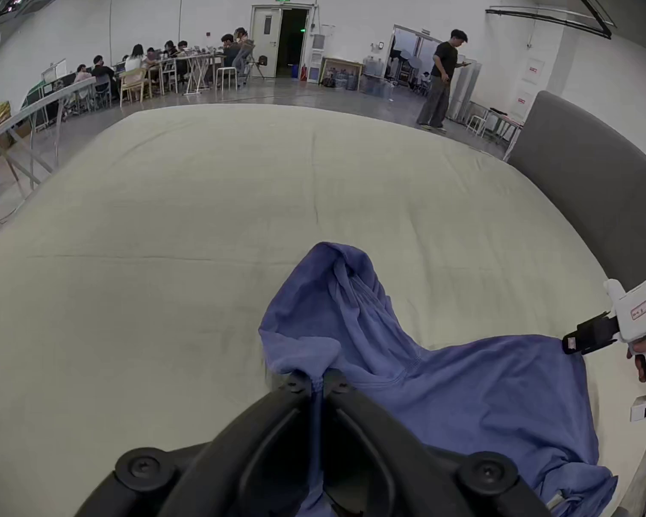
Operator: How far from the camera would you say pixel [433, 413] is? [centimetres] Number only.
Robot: 14.4
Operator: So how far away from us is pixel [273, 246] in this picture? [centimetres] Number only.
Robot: 32.3
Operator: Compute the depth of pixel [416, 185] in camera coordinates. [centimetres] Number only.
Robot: 52.6
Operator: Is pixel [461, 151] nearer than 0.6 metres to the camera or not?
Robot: no
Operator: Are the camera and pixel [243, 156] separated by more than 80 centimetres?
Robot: no
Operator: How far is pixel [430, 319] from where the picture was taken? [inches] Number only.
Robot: 11.0
